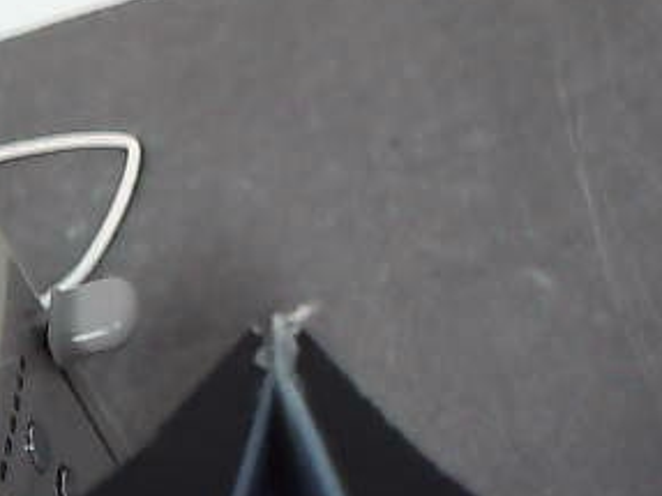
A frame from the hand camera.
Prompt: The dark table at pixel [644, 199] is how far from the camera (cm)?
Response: 48.7 centimeters.

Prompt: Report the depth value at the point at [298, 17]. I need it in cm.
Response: 69.6 centimeters.

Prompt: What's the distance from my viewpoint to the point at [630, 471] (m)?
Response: 0.390 meters.

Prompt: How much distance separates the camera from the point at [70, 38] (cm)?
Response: 76.0 centimeters.

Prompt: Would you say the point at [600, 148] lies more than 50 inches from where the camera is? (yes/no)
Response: No.

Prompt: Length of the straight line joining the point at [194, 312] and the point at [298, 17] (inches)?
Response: 10.6 inches.

